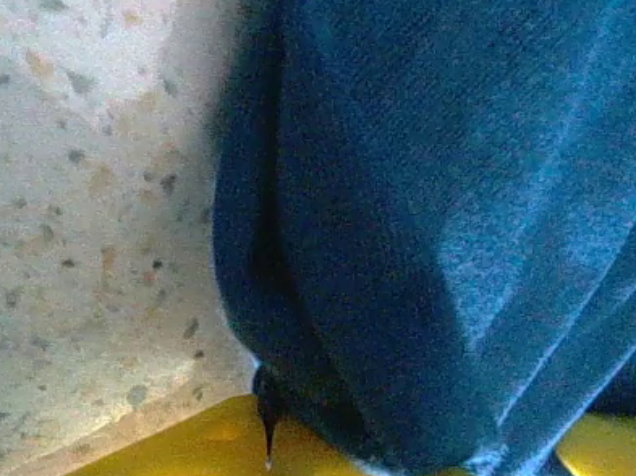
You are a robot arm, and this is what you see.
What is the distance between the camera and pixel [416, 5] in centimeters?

7.1

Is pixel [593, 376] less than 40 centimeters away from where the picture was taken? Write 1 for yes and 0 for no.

1

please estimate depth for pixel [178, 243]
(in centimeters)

7.5

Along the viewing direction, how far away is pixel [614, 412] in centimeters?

21.4

